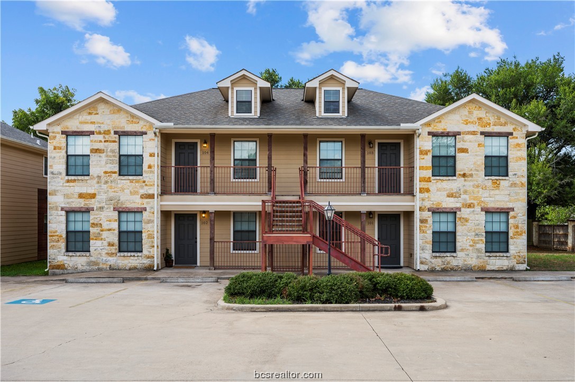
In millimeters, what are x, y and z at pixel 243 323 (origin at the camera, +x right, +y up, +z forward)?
(-923, -2748, 8641)

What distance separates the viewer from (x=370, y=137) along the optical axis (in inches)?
671

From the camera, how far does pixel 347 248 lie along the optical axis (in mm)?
16594

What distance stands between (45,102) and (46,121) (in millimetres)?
20046

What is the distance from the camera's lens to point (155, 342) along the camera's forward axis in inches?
287

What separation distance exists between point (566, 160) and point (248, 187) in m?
20.3

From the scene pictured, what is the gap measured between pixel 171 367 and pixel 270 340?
6.20ft

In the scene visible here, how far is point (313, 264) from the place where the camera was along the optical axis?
1642 centimetres

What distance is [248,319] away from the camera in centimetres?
898

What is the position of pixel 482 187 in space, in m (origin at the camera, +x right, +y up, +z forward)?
(7.43, 0.12, 15.84)

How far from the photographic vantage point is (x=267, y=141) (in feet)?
55.2

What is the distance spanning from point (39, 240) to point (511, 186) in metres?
21.4

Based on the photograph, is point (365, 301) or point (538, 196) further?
point (538, 196)

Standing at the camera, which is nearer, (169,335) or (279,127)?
(169,335)

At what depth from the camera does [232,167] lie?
16.5 metres

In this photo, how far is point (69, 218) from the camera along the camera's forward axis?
51.9 feet

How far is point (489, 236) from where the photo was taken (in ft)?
52.2

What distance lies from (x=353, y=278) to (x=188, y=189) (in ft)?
29.5

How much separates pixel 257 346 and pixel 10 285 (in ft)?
34.9

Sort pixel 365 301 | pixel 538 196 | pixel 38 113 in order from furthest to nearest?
pixel 38 113 → pixel 538 196 → pixel 365 301

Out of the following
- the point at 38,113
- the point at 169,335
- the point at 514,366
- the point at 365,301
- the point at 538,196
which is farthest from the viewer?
the point at 38,113

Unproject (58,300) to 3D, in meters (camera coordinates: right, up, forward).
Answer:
(-6.07, -2.90, 11.02)

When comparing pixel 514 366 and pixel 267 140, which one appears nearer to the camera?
pixel 514 366
